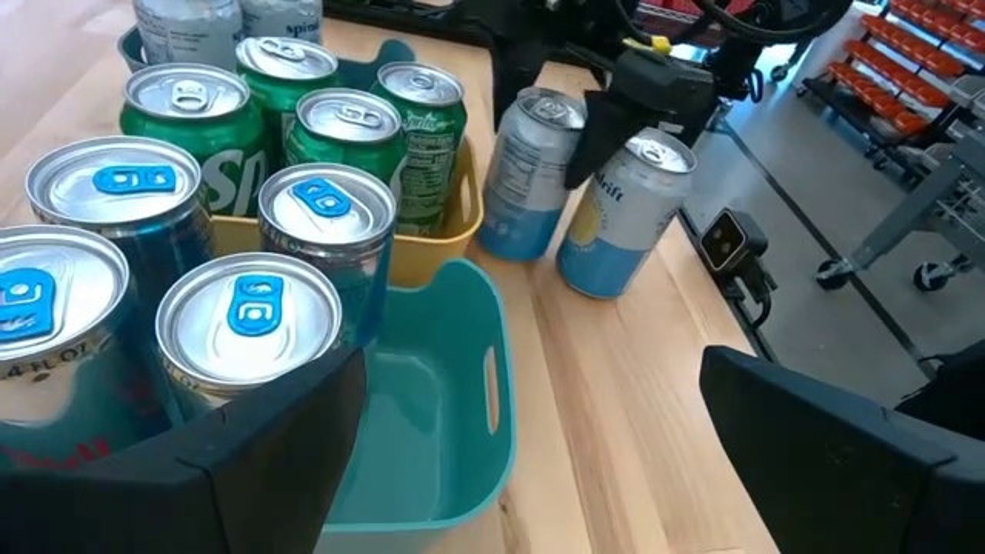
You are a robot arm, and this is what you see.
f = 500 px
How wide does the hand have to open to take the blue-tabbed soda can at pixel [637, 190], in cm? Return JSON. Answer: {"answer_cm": 6}
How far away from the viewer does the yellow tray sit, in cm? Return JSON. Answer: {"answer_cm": 29}
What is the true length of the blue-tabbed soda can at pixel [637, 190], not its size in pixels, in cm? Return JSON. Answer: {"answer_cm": 13}
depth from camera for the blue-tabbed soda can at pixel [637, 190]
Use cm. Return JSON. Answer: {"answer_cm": 33}
